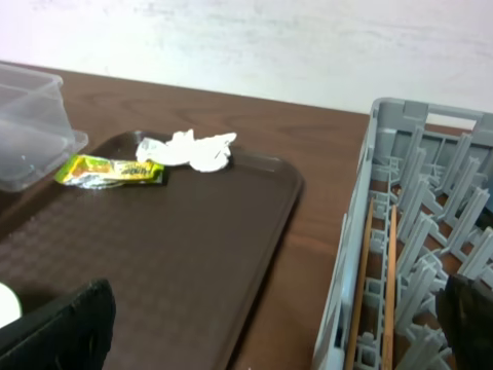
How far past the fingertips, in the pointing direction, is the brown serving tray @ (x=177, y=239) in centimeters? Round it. ~23 cm
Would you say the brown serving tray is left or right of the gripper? Left
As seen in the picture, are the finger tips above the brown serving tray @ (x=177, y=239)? No
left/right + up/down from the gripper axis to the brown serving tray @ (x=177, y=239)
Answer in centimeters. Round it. Left: 10 cm, down: 14 cm
